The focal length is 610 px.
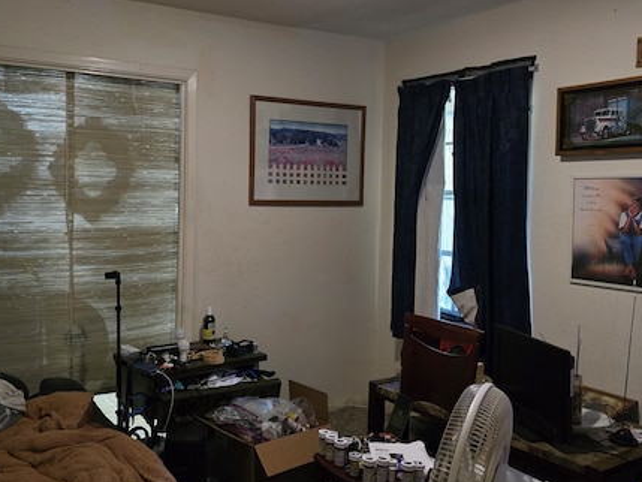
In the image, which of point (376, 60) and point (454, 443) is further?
point (376, 60)

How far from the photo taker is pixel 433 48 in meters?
3.83

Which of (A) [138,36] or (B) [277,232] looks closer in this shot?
(A) [138,36]

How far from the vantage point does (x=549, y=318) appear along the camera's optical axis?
3219 mm

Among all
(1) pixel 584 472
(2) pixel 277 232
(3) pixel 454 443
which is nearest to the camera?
(3) pixel 454 443

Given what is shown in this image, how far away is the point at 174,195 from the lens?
3.45 m

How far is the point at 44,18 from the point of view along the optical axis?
2956mm

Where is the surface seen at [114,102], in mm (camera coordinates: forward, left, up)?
(3221, 1131, 757)

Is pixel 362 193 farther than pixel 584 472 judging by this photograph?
Yes

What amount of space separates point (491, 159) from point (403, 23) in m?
1.05

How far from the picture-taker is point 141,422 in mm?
3324

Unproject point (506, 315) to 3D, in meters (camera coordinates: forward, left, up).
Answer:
(3.30, -0.96, -0.38)

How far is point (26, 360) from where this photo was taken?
3.05 metres

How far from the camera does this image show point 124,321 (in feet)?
11.0

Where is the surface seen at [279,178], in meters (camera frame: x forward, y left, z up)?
(3.81, 0.27, 0.39)

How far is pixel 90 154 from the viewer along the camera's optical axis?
10.3 ft

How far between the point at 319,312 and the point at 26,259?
6.11 feet

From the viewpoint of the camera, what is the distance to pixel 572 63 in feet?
10.0

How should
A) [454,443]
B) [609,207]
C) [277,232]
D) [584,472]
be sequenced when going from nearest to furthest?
[454,443]
[584,472]
[609,207]
[277,232]

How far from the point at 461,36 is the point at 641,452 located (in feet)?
7.77

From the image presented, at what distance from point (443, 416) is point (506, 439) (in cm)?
150

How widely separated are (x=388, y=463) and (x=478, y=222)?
1.67 metres

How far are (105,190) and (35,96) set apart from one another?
0.60 m
